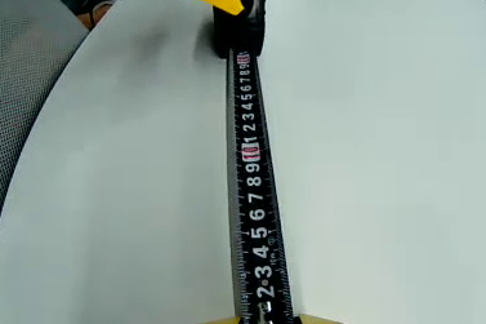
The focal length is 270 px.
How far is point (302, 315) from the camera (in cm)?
10.7
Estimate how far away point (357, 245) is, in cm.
14.6
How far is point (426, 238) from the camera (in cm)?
14.6
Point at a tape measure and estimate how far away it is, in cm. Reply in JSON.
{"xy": [261, 273], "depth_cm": 12.3}
